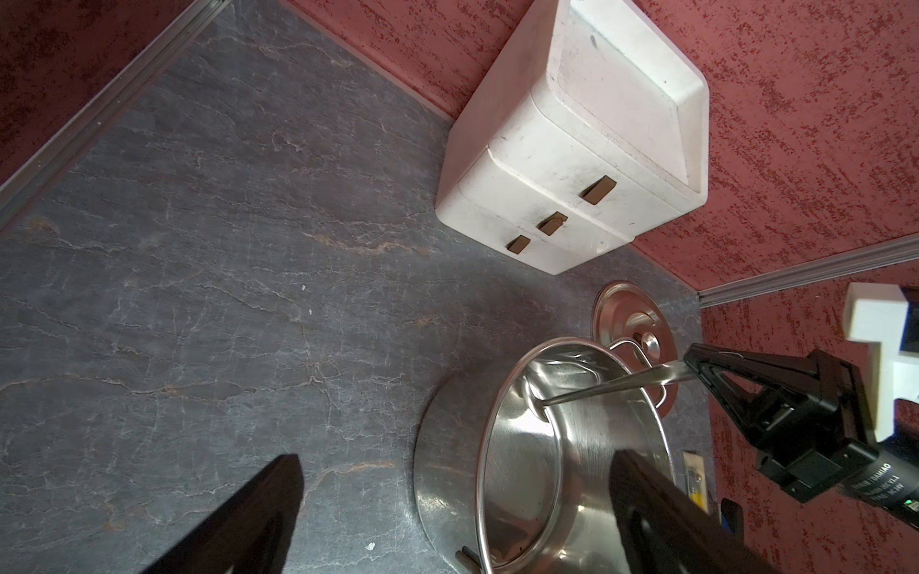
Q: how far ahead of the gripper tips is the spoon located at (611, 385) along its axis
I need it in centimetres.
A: 21.8
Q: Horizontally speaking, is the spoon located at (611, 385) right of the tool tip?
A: yep
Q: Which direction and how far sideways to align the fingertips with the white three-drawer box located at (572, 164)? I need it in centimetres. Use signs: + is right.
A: 13.3
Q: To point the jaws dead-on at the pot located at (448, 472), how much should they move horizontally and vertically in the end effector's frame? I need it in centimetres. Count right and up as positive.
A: (-0.8, -20.3)
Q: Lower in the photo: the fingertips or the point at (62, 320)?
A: the fingertips
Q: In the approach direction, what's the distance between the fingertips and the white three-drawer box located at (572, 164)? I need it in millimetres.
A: 325
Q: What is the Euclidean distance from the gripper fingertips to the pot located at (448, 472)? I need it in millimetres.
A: 246
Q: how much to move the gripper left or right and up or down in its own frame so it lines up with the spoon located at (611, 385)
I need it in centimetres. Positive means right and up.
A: (17.8, -17.4)
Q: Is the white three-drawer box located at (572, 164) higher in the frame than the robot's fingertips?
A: yep
